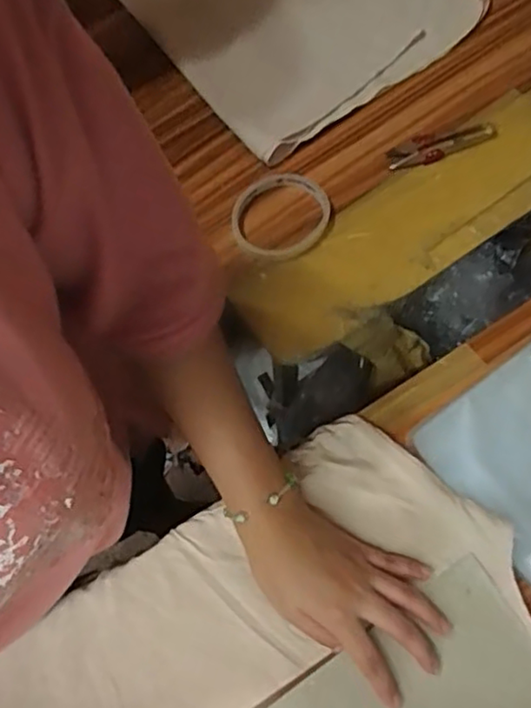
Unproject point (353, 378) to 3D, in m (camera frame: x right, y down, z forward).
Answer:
(0.094, 0.027, 0.697)

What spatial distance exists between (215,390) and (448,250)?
27.6cm

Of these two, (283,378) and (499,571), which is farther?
(283,378)

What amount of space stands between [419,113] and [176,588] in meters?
0.486

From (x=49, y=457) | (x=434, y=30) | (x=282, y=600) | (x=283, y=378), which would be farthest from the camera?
(x=283, y=378)

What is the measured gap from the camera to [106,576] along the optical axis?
0.489 m

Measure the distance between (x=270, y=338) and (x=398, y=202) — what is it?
0.174m

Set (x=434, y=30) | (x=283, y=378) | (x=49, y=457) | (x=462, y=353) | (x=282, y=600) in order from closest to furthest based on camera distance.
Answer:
(x=49, y=457), (x=282, y=600), (x=462, y=353), (x=434, y=30), (x=283, y=378)

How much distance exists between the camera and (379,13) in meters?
0.675

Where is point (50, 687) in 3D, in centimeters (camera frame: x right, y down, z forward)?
(-15.6, 24.3, 46.1)

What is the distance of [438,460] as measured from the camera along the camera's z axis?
1.672 feet

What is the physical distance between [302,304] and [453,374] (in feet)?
0.460

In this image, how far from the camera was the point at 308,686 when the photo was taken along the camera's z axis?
1.444ft

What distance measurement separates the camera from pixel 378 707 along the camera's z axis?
1.456 feet

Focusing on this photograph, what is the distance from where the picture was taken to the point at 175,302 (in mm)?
392

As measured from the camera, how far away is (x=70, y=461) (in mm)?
270

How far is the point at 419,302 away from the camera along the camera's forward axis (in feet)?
2.146

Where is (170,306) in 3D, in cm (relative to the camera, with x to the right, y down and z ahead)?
(-5.8, -2.8, 39.4)

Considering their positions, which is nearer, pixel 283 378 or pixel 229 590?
pixel 229 590

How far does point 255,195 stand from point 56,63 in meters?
0.375

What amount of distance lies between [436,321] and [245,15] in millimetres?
360

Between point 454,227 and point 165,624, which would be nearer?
point 165,624

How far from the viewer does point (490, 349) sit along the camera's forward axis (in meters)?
0.549
